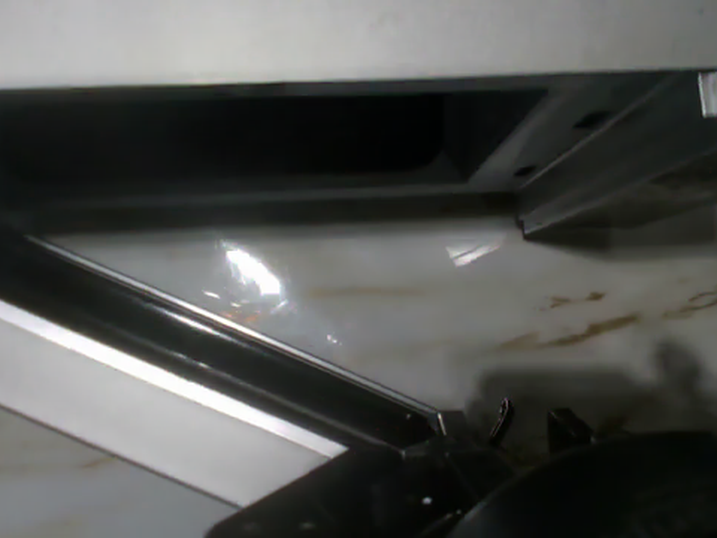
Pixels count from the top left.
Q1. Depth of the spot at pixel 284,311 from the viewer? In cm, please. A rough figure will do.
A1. 47 centimeters

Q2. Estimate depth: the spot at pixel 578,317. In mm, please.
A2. 477 millimeters

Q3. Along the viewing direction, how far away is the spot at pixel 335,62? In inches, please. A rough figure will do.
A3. 8 inches

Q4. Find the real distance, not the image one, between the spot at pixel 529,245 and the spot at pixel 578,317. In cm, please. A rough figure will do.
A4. 6 centimeters

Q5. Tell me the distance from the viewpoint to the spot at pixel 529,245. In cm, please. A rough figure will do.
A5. 48 centimeters

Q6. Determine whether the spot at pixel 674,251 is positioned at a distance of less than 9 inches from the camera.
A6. No

